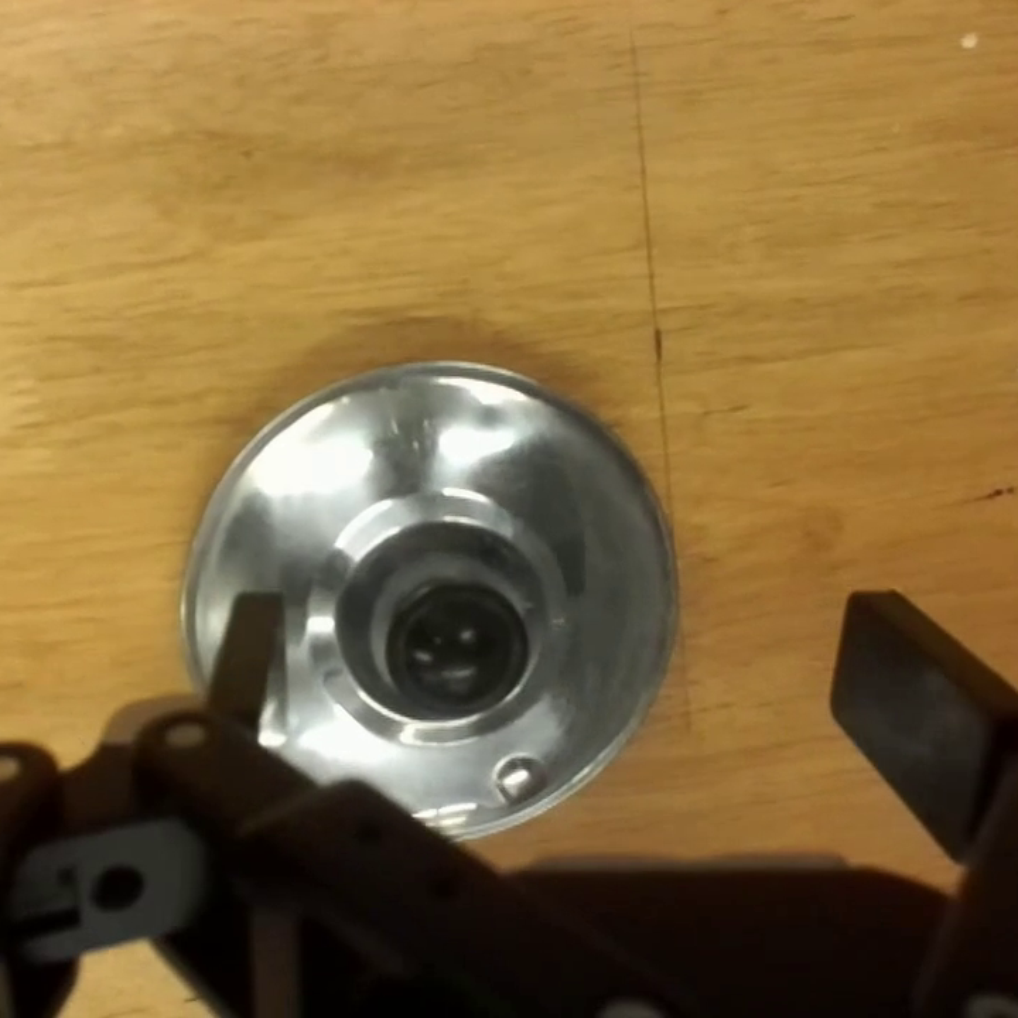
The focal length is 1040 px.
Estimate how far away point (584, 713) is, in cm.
19.4
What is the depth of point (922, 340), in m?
0.200
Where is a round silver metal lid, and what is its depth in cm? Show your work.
Pixel: (440, 511)
Endpoints: (231, 468), (646, 708)
Span in pixels = √((646 − 231)² + (708 − 468)²) = 479 px
True span ≈ 9.0 cm
Depth = focal length × true span / span in pixels = 1040 × 9.0 / 479 = 19.5 cm
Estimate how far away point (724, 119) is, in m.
0.189
